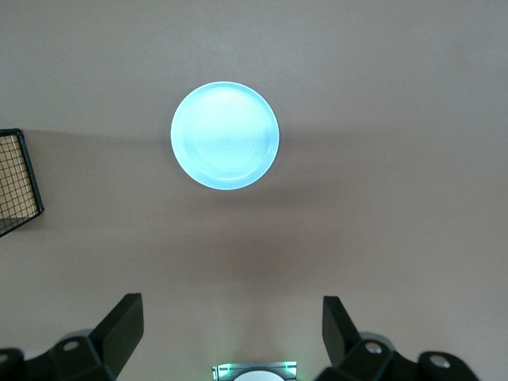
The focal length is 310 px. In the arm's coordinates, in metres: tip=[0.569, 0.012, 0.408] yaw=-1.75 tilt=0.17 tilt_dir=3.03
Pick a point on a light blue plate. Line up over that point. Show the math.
Light blue plate: at (225, 128)
Going straight down, the gripper lands at: (244, 161)
Gap right in the image: about -0.033 m
Gap up in the image: about 0.059 m
Image right, in the arm's axes = (cos(yaw), sin(yaw)) = (cos(-1.75), sin(-1.75)) = (-0.178, -0.984)
Image up, in the arm's axes = (-sin(yaw), cos(yaw)) = (0.984, -0.178)
Move = gap right * image right + gap up * image up = -0.033 * (-0.178, -0.984) + 0.059 * (0.984, -0.178) = (0.064, 0.022) m
Goal = tip + move = (0.569, 0.012) + (0.064, 0.022) = (0.633, 0.034) m
Length of the move = sqrt(0.064^2 + 0.022^2) = 0.068 m
Lined up already (within 0.02 m)? 0.068 >= 0.02, so no
